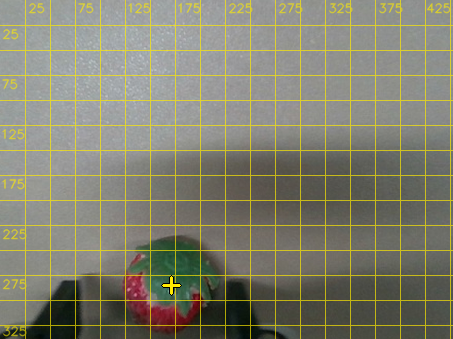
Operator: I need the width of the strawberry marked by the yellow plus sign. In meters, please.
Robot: 0.033 meters
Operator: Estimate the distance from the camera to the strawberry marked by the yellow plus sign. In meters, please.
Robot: 0.135 meters
